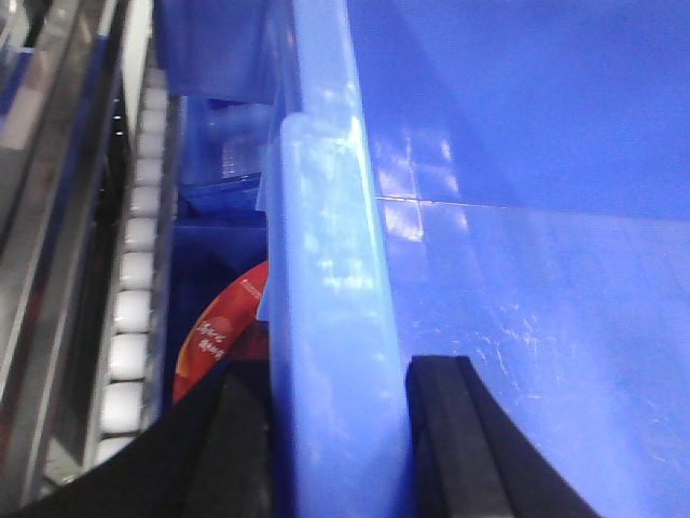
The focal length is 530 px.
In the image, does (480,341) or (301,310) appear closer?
(301,310)

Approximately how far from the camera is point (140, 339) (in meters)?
0.40

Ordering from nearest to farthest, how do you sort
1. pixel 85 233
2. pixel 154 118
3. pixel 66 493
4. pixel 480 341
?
pixel 66 493
pixel 480 341
pixel 85 233
pixel 154 118

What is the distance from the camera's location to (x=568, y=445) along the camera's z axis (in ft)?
0.92

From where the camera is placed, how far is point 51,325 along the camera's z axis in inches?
14.31

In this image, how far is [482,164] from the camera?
317mm

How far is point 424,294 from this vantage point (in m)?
0.31

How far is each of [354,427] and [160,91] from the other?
49.9 cm

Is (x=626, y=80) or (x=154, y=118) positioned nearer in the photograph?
(x=626, y=80)

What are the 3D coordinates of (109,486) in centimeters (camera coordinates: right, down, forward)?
(-2.8, 3.2, 6.8)

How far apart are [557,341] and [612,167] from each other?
10.7 cm

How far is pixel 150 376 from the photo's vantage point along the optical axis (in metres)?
0.38

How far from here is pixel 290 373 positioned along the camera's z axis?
90mm

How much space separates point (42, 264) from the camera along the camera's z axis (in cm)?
38.8

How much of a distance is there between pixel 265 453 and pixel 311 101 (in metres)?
0.08

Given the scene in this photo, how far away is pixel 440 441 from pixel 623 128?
0.27m

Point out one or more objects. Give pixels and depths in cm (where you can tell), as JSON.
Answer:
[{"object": "red packet", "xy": [217, 329]}, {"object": "blue bin", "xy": [518, 248], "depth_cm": 33.5}]

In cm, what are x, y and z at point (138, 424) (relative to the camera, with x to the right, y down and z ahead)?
(-13.1, 13.0, 36.9)
